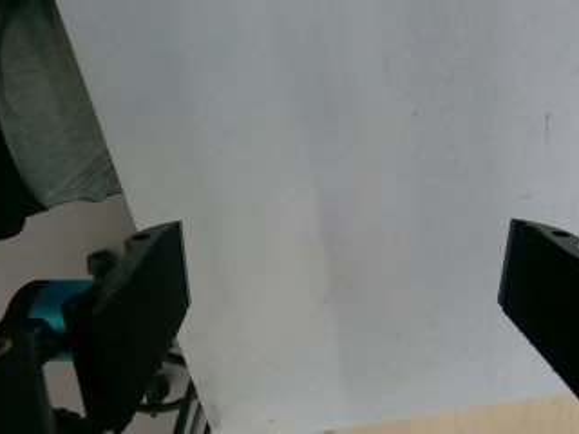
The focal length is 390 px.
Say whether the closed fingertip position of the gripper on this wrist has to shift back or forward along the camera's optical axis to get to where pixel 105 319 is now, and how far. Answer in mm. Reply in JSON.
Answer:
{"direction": "back", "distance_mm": 43}

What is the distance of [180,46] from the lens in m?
0.204

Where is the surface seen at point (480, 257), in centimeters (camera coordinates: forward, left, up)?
(23.1, -11.4, -2.4)

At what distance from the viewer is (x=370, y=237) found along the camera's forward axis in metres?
0.231

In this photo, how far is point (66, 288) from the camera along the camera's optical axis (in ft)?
0.251

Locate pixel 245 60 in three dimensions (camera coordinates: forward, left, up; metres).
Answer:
(0.205, 0.023, 0.081)

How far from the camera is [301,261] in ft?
0.777

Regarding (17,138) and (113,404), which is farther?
(17,138)

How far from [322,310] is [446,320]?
78mm

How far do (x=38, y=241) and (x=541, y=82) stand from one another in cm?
106.5

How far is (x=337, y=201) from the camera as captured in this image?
225 millimetres

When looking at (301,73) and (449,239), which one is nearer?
(301,73)

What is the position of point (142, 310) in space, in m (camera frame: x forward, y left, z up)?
(0.082, 0.030, -0.019)

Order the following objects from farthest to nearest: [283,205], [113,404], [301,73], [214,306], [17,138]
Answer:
[17,138], [214,306], [283,205], [301,73], [113,404]

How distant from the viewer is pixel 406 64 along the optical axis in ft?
0.661

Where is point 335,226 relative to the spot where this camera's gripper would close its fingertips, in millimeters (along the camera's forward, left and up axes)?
(117, -15, 1)

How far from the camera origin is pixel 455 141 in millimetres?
212

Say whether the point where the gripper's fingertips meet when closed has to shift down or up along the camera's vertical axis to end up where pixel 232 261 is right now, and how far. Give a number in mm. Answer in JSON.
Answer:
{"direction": "down", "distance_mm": 20}

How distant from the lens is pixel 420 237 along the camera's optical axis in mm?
229

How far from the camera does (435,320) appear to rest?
0.804 feet

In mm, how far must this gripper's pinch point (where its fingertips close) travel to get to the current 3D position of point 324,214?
116

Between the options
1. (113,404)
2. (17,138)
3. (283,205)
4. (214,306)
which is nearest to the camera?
(113,404)

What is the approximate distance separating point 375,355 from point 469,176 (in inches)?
5.01

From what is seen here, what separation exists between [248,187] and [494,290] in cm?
16.2

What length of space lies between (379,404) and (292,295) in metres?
0.101

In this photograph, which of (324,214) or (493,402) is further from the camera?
(493,402)

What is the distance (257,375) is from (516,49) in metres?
0.245
